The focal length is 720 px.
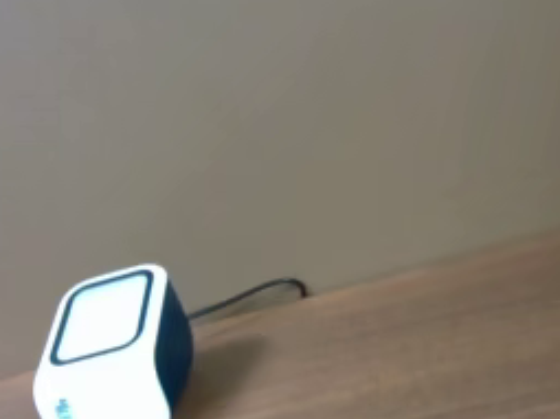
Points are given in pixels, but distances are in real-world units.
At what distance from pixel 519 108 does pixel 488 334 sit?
0.643ft

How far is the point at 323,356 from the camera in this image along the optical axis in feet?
1.743

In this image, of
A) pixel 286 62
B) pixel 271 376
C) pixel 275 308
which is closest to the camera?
pixel 271 376

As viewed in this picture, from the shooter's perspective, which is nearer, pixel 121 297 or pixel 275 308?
pixel 121 297

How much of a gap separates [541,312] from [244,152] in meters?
0.275

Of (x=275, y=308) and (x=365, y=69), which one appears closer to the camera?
(x=365, y=69)

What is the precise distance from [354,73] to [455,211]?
5.63 inches

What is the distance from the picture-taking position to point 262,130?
1.973 ft

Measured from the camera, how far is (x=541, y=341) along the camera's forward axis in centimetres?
44.3

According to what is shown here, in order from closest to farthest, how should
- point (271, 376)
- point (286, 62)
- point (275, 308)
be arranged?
point (271, 376)
point (286, 62)
point (275, 308)

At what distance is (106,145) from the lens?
2.056 feet

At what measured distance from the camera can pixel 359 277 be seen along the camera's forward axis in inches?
24.97

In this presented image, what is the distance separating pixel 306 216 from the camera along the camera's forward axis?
2.040 ft

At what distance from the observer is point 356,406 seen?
453 millimetres

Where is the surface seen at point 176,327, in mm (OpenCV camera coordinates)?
(-75, 91, 561)

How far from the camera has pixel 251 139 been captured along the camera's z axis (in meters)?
0.606

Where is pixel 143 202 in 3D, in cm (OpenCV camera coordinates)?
(-11.0, -0.4, 63.9)

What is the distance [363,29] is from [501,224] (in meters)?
0.199

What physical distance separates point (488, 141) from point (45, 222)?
0.382 meters

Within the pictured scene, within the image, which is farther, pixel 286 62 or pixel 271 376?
pixel 286 62

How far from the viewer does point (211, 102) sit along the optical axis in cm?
60.0

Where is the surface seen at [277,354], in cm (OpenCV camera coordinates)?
(0.0, 11.3, 56.2)

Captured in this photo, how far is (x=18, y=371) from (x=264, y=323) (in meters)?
0.253
